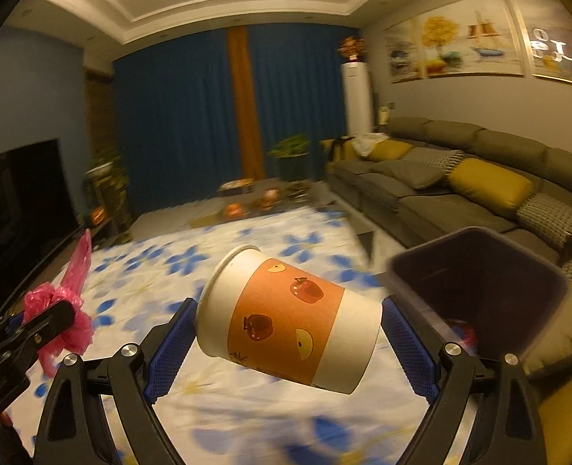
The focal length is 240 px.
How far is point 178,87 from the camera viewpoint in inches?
97.01

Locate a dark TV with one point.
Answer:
(18, 201)

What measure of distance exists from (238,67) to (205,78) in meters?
0.45

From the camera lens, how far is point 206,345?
10.1 centimetres

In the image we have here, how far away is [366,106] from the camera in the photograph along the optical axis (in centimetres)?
272.0

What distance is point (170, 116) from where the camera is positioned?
2.60 meters

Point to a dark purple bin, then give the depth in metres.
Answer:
(480, 286), 0.315 metres

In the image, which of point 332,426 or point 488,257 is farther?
point 488,257

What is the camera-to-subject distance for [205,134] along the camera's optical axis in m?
2.80

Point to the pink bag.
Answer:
(79, 331)

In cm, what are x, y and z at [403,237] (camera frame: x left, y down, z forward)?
(-77.7, 3.3, 144.8)

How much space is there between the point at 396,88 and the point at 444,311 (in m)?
2.95

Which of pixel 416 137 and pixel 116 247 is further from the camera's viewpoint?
pixel 416 137

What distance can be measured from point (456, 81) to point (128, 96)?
12.562 feet

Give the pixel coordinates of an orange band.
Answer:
(287, 321)

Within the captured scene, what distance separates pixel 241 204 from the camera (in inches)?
54.74

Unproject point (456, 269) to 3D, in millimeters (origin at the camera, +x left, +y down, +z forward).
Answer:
(-299, 64, 338)

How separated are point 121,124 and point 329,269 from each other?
3488 millimetres

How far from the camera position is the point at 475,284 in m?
0.32

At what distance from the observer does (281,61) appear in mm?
2585

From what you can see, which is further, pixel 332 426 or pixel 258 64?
pixel 258 64
